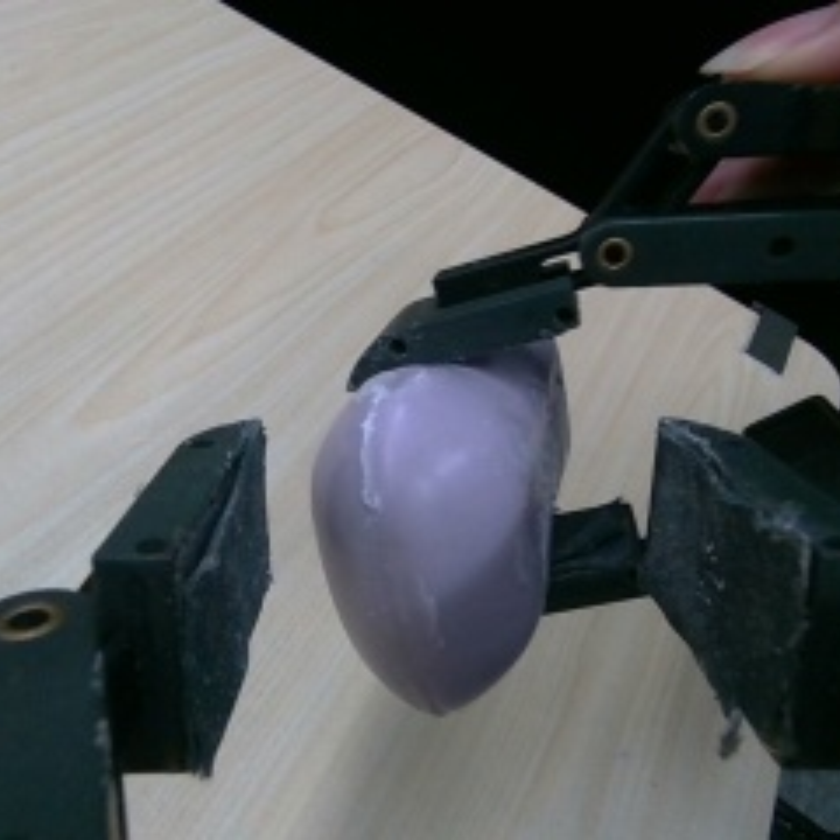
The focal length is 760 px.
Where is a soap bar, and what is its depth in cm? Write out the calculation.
Location: (442, 460)
Edges: (421, 364), (484, 691)
Size in the image = √((484 − 421)² + (691 − 364)²) = 333 px
Physical size ≈ 4.9 cm
Depth = focal length × physical size ÷ size in the image = 760 × 4.9 ÷ 333 = 11.2 cm
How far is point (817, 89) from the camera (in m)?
0.103
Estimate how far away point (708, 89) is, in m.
0.106
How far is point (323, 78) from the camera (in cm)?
45.0
